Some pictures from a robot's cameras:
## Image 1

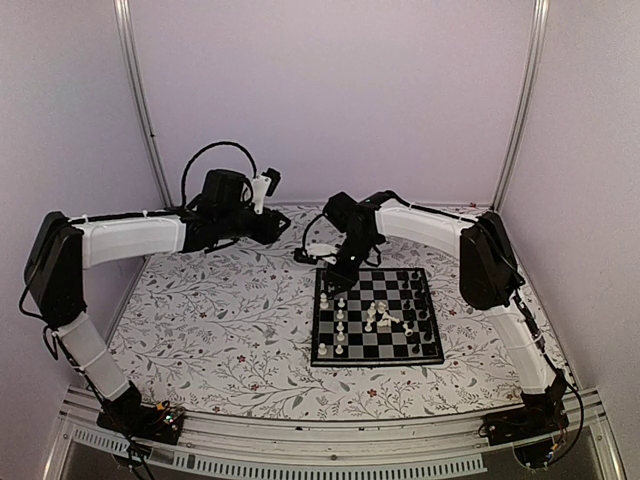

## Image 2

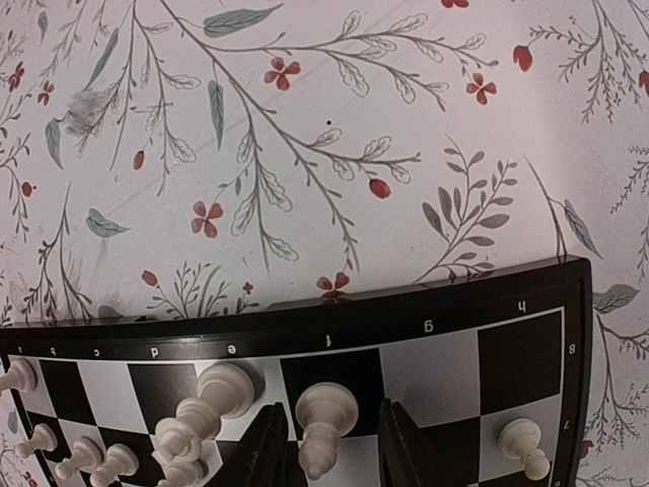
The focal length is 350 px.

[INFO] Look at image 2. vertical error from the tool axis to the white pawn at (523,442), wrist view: Down: 1.1 cm.
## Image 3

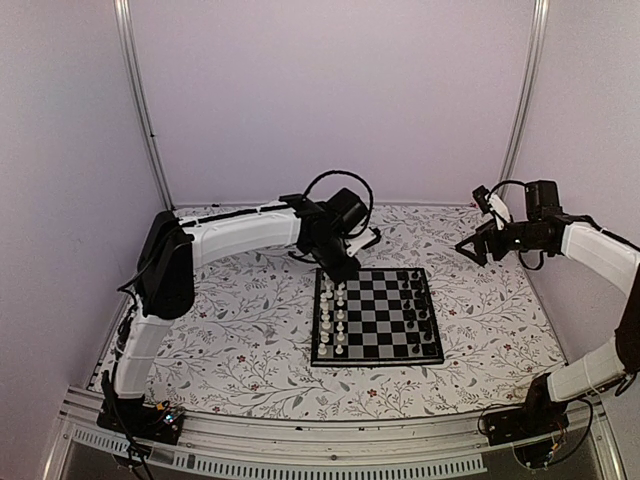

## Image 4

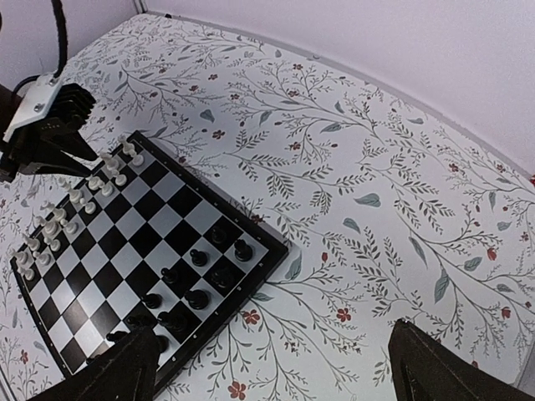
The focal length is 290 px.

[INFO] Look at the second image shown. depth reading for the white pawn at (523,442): 8.8 cm.
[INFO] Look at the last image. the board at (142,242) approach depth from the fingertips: 18.0 cm.
